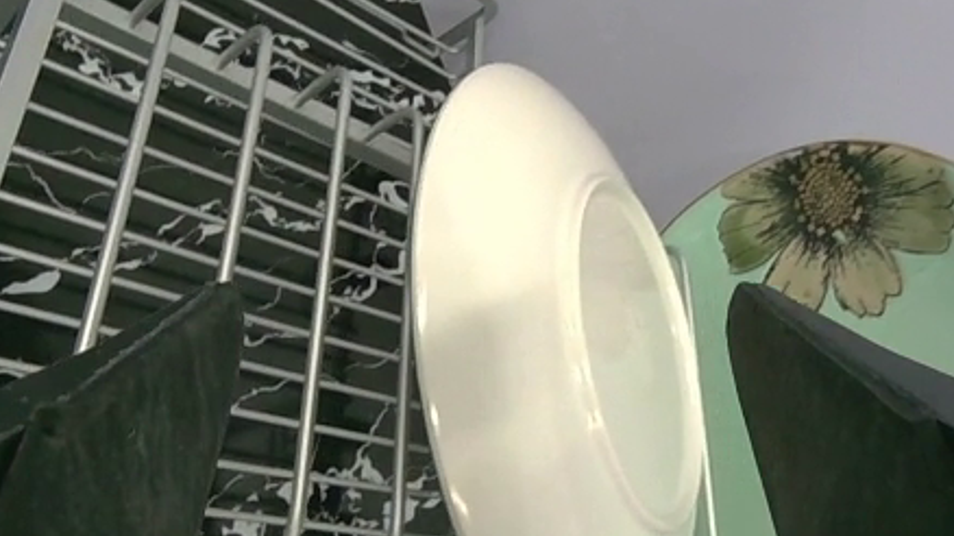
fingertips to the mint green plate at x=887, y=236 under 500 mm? Yes.
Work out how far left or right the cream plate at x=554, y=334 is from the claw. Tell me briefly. Should be 19 mm right.
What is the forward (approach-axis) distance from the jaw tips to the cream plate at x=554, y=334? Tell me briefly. The cream plate at x=554, y=334: 39 mm.
